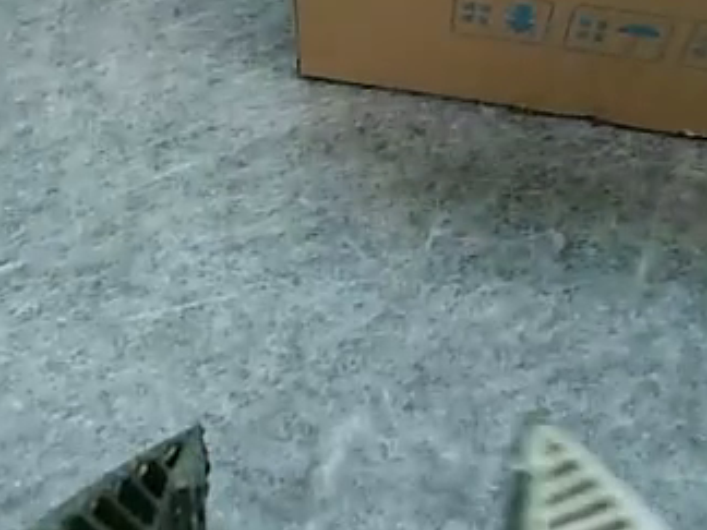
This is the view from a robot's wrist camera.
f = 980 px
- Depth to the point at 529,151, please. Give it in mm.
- In this image, the depth of the point at 529,151 is roughly 213 mm.
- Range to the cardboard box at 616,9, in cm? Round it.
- The cardboard box at 616,9 lies at roughly 19 cm from the camera.
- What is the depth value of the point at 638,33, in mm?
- The range from the camera to the point at 638,33 is 195 mm.
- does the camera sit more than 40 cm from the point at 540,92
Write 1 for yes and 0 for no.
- 0
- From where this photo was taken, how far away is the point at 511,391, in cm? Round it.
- From where the picture was taken, the point at 511,391 is about 18 cm away.
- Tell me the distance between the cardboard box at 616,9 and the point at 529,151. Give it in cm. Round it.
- The segment joining the cardboard box at 616,9 and the point at 529,151 has a length of 3 cm.
